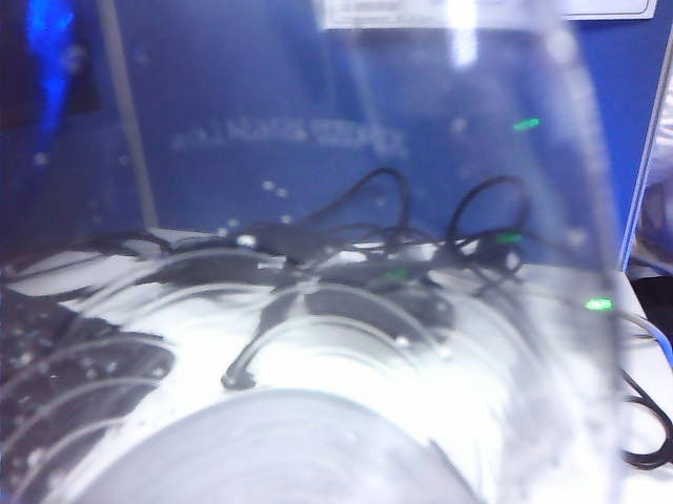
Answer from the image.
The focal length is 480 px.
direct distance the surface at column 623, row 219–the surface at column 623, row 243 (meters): 0.02
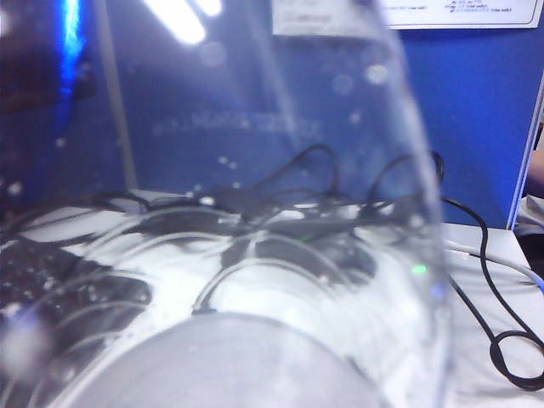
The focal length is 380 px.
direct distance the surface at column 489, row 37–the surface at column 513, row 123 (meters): 0.09
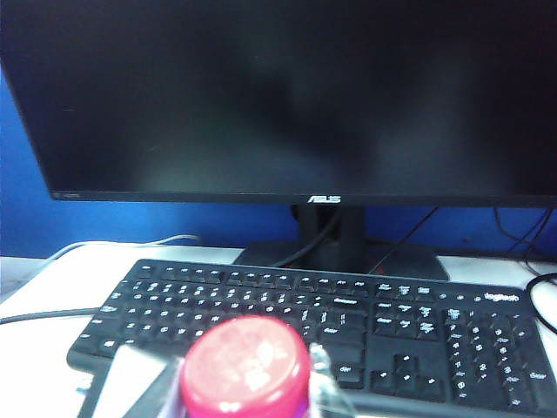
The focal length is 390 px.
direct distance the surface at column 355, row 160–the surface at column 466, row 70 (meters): 0.11
